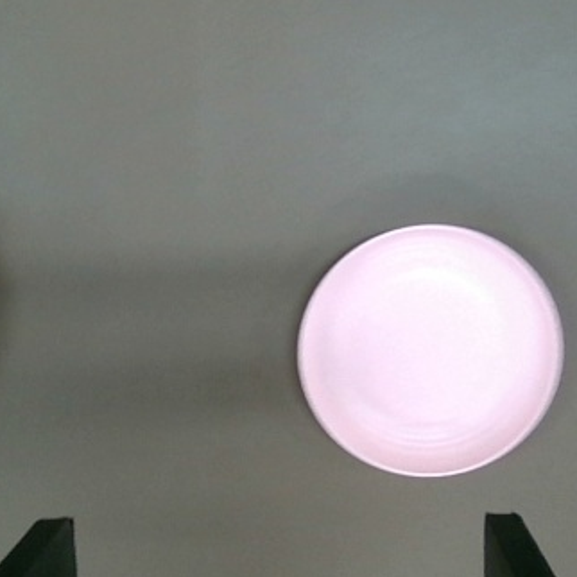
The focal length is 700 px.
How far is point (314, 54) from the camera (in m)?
0.521
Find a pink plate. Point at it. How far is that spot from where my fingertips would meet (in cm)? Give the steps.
Where the fingertips would meet: at (281, 527), depth ≈ 16.4 cm
Pink plate: at (432, 330), depth ≈ 54.2 cm
Forward = object depth - fingertip depth = 54.2 - 16.4 = 37.8 cm
Right of the fingertips ≈ 9.3 cm
Down from the fingertips ≈ -1.7 cm
Straight-line distance = √(forward² + right² + down²) = √(37.8² + 9.3² + (-1.7)²) = 39.0 cm
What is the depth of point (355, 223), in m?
0.539
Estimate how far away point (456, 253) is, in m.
0.529
